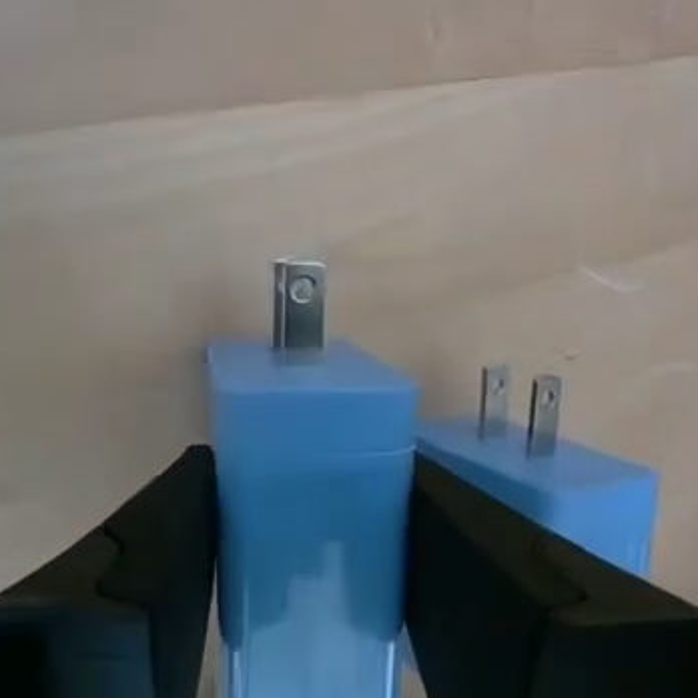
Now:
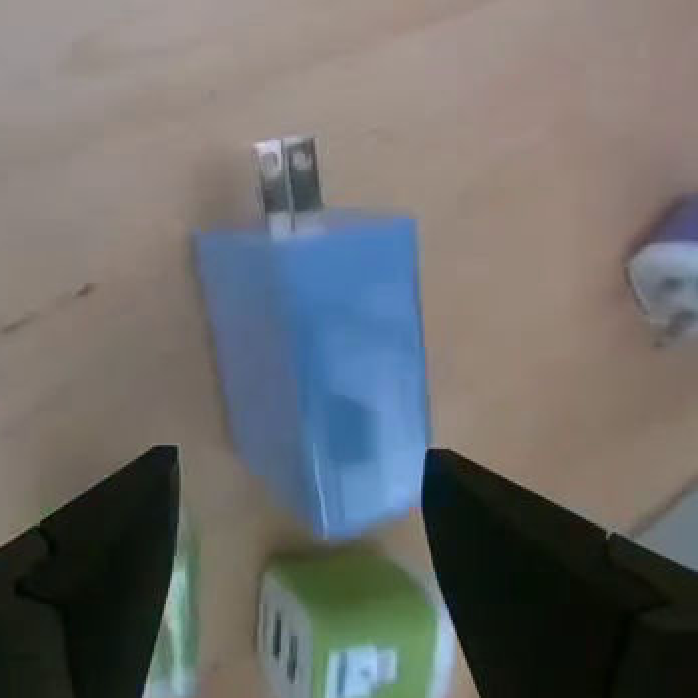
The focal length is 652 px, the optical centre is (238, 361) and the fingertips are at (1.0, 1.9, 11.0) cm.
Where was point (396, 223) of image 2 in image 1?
[632, 474]
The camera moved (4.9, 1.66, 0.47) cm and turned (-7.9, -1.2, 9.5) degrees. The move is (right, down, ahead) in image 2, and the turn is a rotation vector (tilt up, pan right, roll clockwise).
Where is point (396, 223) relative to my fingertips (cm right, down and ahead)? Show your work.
Same point in image 1: (632, 474)
Lens distortion: small
With the camera's turn undone = (632, 474) rotated by (7.9, 1.2, -9.5) degrees = (654, 317)
Parallax in x = 654 − 396 = 258 px
Pixels from centre = 654 − 238 = 416 px
Depth = (focal length × move right − pixels from centre × move ahead) ÷ parallax = (652 × 4.9 − 416 × 0.47) ÷ 258 = (3194.8 − 195.52) ÷ 258 = 2999.28 ÷ 258 = 11.6 cm
Right of the camera = (x − centre x) × depth ÷ focal length = (396 − 238) × 11.6 ÷ 652 = 2.8 cm
Down from the camera = (y − centre y) × depth ÷ focal length = (223 − 361) × 11.6 ÷ 652 = -2.5 cm
From the fingertips = (right, down, depth) − fingertips = (2.8, -2.5, 11.6) − (1.0, 1.9, 11.0) = (1.8, -4.4, 0.6) cm
Is that point where the fingertips would close? no
